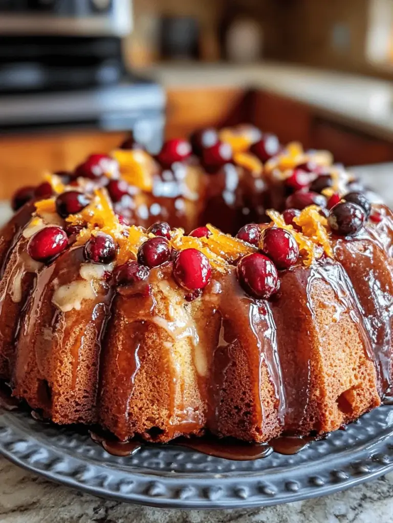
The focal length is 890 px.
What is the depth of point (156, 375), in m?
0.364
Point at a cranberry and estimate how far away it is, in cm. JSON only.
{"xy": [258, 276], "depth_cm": 35.8}
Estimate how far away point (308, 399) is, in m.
0.370
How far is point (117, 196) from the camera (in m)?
0.469
